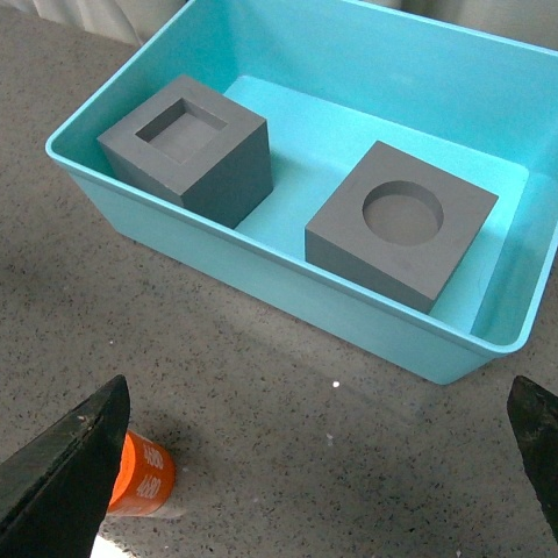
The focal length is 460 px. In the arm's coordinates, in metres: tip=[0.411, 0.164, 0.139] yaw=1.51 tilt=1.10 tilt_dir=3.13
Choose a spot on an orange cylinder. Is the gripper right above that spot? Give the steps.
Orange cylinder: pixel (143, 487)
Spot straight below the gripper: (310, 514)
Gap right in the picture ≈ -0.089 m
Gap up in the picture ≈ 0.006 m
Picture right, in the arm's axes = (cos(yaw), sin(yaw)) = (cos(1.51), sin(1.51)) = (0.061, 0.998)
Picture up, in the arm's axes = (-sin(yaw), cos(yaw)) = (-0.998, 0.061)
Move = gap right × picture right + gap up × picture up = -0.089 × (0.061, 0.998) + 0.006 × (-0.998, 0.061) = (-0.011, -0.088) m
Target = tip + move = (0.411, 0.164) + (-0.011, -0.088) = (0.400, 0.076) m
Length of the move = √((-0.011)² + (-0.088)²) = 0.089 m
Lined up (within 0.02 m)? 0.089 ≥ 0.02, so no
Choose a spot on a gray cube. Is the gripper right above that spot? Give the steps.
Gray cube: pixel (192, 148)
Spot straight below the gripper: (310, 514)
Gap right in the picture ≈ -0.081 m
Gap up in the picture ≈ 0.238 m
Picture right, in the arm's axes = (cos(yaw), sin(yaw)) = (cos(1.51), sin(1.51)) = (0.061, 0.998)
Picture up, in the arm's axes = (-sin(yaw), cos(yaw)) = (-0.998, 0.061)
Move = gap right × picture right + gap up × picture up = -0.081 × (0.061, 0.998) + 0.238 × (-0.998, 0.061) = (-0.242, -0.066) m
Target = tip + move = (0.411, 0.164) + (-0.242, -0.066) = (0.169, 0.098) m
Length of the move = √((-0.242)² + (-0.066)²) = 0.251 m
Lined up (within 0.02 m)? 0.251 ≥ 0.02, so no
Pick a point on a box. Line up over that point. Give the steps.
Box: pixel (342, 74)
Spot straight below the gripper: (310, 514)
Gap right in the picture ≈ 0.041 m
Gap up in the picture ≈ 0.356 m
Picture right, in the arm's axes = (cos(yaw), sin(yaw)) = (cos(1.51), sin(1.51)) = (0.061, 0.998)
Picture up, in the arm's axes = (-sin(yaw), cos(yaw)) = (-0.998, 0.061)
Move = gap right × picture right + gap up × picture up = 0.041 × (0.061, 0.998) + 0.356 × (-0.998, 0.061) = (-0.353, 0.063) m
Target = tip + move = (0.411, 0.164) + (-0.353, 0.063) = (0.058, 0.227) m
Length of the move = √((-0.353)² + 0.063²) = 0.359 m
Lined up before the move (within 0.02 m)? 0.359 ≥ 0.02, so no
